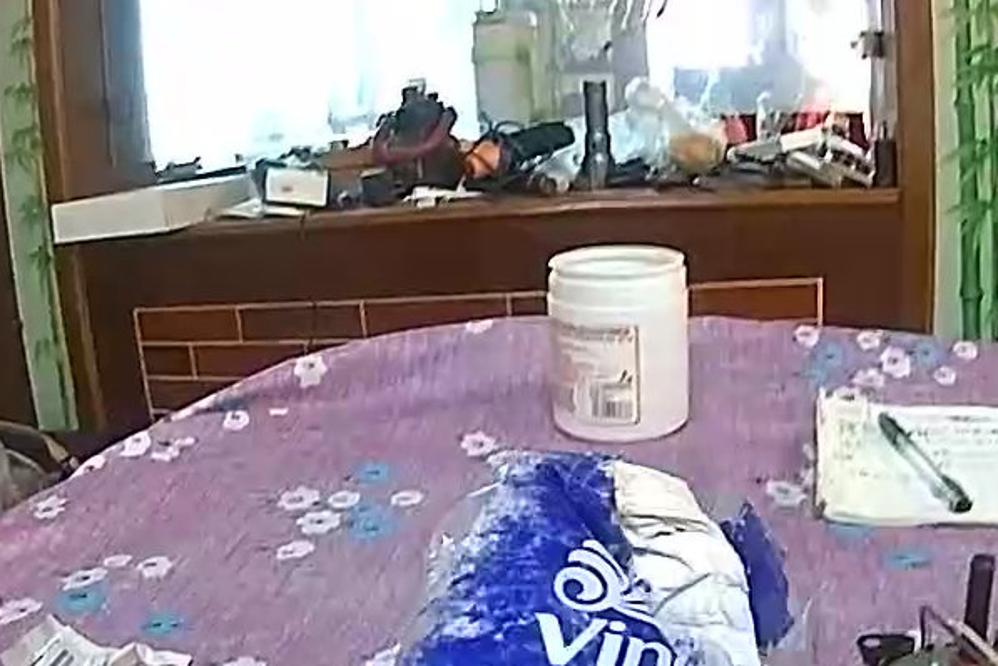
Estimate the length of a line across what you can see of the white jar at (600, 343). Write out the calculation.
Real span ≈ 8.4 cm
Edge pixels: (549, 343), (687, 343)
Span in pixels = 687 - 549 = 138 px
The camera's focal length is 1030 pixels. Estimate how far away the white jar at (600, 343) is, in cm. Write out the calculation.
Distance = focal length · real span / span in pixels = 1030 · 8.4 / 138 = 62.7 cm
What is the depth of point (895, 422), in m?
0.632
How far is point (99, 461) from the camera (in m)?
0.595
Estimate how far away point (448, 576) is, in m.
0.128
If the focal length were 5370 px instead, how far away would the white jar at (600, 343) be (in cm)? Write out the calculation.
Distance = focal length · real span / span in pixels = 5370 · 8.4 / 138 = 326.9 cm
